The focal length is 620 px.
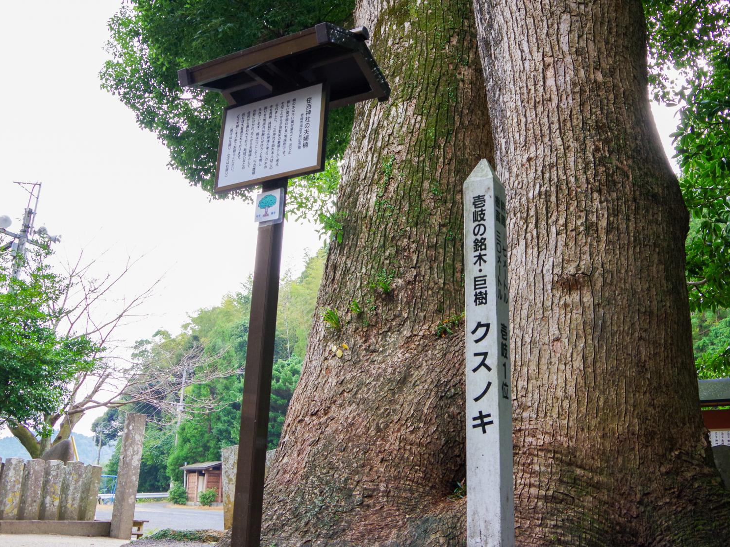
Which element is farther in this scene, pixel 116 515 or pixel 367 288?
pixel 116 515

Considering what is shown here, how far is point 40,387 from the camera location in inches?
417

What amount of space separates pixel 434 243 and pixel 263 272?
1915 mm

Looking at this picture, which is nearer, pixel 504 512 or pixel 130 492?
pixel 504 512

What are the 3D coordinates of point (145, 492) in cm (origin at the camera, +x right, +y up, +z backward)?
(-1360, -1364, -3859)

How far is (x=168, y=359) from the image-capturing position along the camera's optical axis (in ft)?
67.9

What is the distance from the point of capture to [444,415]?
12.9 feet

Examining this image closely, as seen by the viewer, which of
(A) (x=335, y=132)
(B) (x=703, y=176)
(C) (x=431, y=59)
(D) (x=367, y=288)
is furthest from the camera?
(A) (x=335, y=132)

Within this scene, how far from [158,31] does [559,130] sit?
7.76 metres

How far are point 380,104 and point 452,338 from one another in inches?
92.2

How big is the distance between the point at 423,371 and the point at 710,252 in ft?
16.1

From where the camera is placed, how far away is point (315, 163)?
3268mm

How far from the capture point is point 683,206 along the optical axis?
3.90m

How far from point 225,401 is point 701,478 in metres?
32.1

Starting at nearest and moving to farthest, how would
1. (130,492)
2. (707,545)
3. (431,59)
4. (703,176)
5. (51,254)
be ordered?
(707,545) < (431,59) < (703,176) < (130,492) < (51,254)

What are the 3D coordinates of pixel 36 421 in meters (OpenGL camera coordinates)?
(-5.83, -2.63, -11.06)

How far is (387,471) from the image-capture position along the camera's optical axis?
12.2ft

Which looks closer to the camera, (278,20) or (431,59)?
(431,59)

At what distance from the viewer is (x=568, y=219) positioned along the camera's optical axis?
11.9ft

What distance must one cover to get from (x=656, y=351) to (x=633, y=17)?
2.47 m

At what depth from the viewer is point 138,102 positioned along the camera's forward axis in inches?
439

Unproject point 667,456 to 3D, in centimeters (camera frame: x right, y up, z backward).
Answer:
(158, -96, -319)

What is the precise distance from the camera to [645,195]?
3668mm
